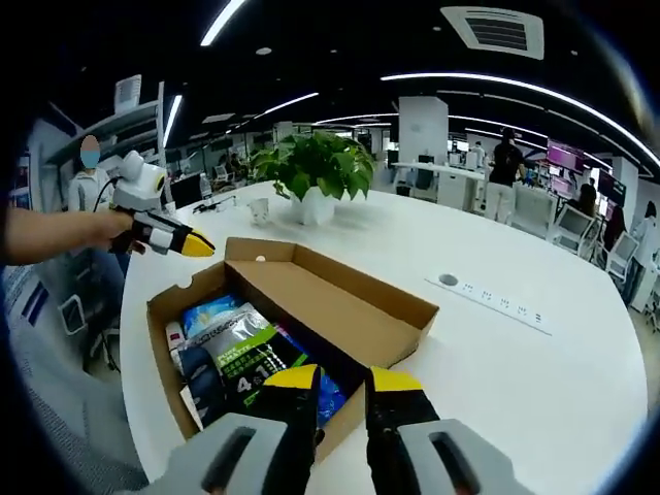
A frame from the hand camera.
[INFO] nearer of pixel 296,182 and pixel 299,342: pixel 299,342
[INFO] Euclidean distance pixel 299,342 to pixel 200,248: 18.9 cm
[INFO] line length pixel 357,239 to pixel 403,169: 435.5 cm
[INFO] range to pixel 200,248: 25.7 cm
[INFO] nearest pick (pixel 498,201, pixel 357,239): pixel 357,239
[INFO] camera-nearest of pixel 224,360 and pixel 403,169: pixel 224,360
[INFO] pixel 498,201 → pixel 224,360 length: 283.8 cm
